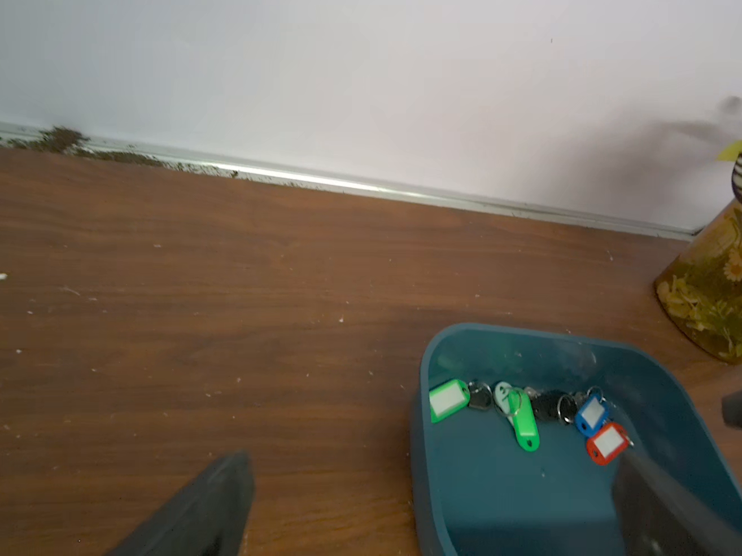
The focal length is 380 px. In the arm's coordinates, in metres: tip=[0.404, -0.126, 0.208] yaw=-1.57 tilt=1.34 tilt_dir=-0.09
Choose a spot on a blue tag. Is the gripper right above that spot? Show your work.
Blue tag: at (591, 418)
Where the gripper would land: below the picture
Gap right in the picture ≈ 0.222 m
Gap up in the picture ≈ 0.125 m
Picture right, in the arm's axes = (cos(yaw), sin(yaw)) = (cos(-1.57), sin(-1.57)) = (0.001, -1.000)
Picture up, in the arm's axes = (-sin(yaw), cos(yaw)) = (1.000, 0.001)
Move = gap right × picture right + gap up × picture up = 0.222 × (0.001, -1.000) + 0.125 × (1.000, 0.001) = (0.125, -0.222) m
New position = tip + move = (0.404, -0.126) + (0.125, -0.222) = (0.529, -0.348) m
Distance to move = √(0.125² + (-0.222)²) = 0.255 m
Lined up (within 0.02 m)? 0.255 ≥ 0.02, so no
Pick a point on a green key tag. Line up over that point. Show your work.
Green key tag: at (523, 423)
Where the gripper would land: below the picture
Gap right in the picture ≈ 0.152 m
Gap up in the picture ≈ 0.112 m
Picture right, in the arm's axes = (cos(yaw), sin(yaw)) = (cos(-1.57), sin(-1.57)) = (0.001, -1.000)
Picture up, in the arm's axes = (-sin(yaw), cos(yaw)) = (1.000, 0.001)
Move = gap right × picture right + gap up × picture up = 0.152 × (0.001, -1.000) + 0.112 × (1.000, 0.001) = (0.112, -0.152) m
New position = tip + move = (0.404, -0.126) + (0.112, -0.152) = (0.516, -0.278) m
Distance to move = √(0.112² + (-0.152)²) = 0.189 m
Lined up before the move (within 0.02 m)? 0.189 ≥ 0.02, so no
